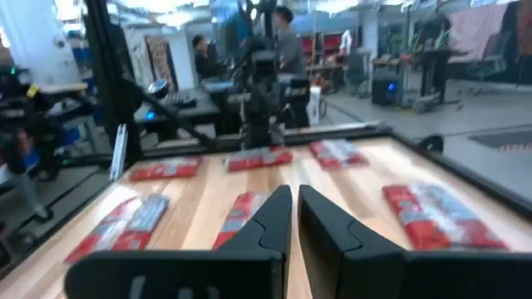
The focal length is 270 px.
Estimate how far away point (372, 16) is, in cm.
489.0
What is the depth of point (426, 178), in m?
0.520
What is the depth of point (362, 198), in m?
0.475
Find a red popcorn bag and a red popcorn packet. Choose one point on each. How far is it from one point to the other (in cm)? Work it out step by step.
Red popcorn bag: pixel (337, 154), depth: about 65.6 cm
Red popcorn packet: pixel (442, 225), depth: about 35.8 cm
Difference across the image: about 11.3 cm
Depth difference = 65.6 - 35.8 = 29.8 cm
Total distance = sqrt(difference across the image^2 + depth difference^2) = sqrt(11.3^2 + 29.8^2) = 31.9 cm
